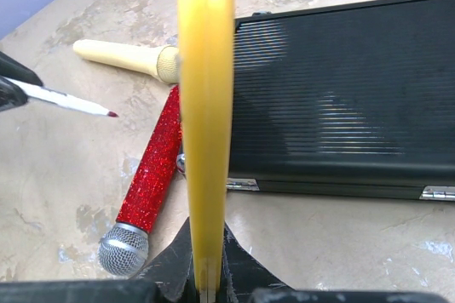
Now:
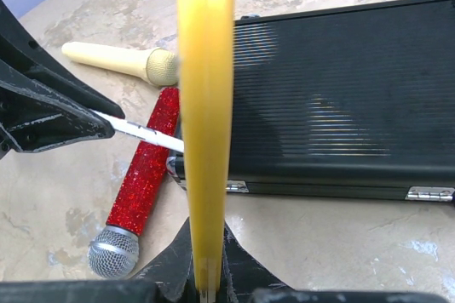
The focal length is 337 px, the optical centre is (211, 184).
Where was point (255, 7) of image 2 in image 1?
[266, 3]
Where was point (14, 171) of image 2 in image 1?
[26, 168]
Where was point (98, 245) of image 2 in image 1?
[108, 242]
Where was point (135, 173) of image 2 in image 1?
[146, 170]
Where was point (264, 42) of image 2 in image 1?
[275, 39]
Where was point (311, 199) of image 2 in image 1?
[322, 198]
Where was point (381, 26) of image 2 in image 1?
[396, 22]
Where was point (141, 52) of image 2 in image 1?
[151, 49]
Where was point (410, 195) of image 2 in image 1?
[424, 194]
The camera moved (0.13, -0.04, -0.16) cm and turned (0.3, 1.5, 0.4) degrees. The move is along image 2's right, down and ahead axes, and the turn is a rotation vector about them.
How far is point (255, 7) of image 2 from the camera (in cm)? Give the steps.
Same point in image 1: (266, 3)
Lens distortion: small
Corrected for the turn = (266, 3) rotated by (-0.3, -1.5, -0.4) degrees = (256, 6)
Parallax in x = 256 - 255 = 1 px, too small to triangulate
Depth ≈ 48.6 cm
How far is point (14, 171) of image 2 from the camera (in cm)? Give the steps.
Same point in image 1: (26, 168)
Lens distortion: small
Corrected for the turn = (26, 168) rotated by (-0.3, -1.5, -0.4) degrees = (14, 171)
Parallax in x = 14 - 14 = 0 px, too small to triangulate
Depth ≈ 48.0 cm
